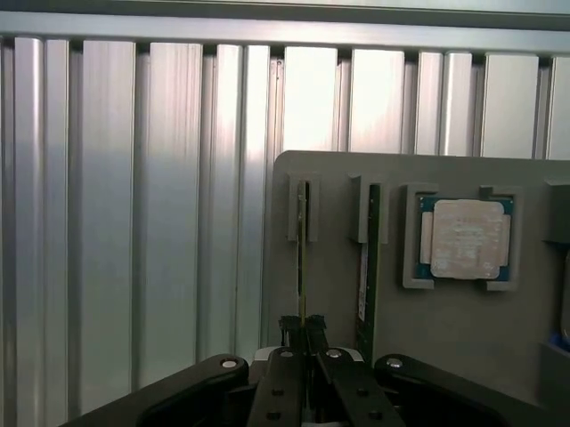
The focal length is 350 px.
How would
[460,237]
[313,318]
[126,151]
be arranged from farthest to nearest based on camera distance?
1. [126,151]
2. [460,237]
3. [313,318]

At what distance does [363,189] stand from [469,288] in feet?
0.29

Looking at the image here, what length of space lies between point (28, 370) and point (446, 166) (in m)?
0.28

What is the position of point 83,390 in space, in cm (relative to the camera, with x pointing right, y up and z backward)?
(-12.5, -10.7, -21.6)

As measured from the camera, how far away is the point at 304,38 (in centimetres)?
20.7

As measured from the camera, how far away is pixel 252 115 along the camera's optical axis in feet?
0.69

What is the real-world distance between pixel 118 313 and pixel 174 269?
1.74 inches

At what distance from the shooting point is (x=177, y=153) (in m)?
0.21

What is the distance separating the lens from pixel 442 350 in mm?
206

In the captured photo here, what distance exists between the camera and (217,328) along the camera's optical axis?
0.702 feet

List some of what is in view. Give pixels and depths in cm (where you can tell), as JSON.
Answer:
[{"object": "square silver processor", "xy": [466, 239], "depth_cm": 19.0}, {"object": "ram", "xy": [303, 258]}]

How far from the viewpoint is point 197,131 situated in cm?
20.9

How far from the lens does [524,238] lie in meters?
0.20

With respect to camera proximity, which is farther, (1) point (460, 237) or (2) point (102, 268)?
(2) point (102, 268)

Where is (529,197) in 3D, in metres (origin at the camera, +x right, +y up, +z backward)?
(0.144, 0.012, -0.203)

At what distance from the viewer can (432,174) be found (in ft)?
0.66

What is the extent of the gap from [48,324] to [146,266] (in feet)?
0.24

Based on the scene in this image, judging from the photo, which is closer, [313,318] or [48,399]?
[313,318]
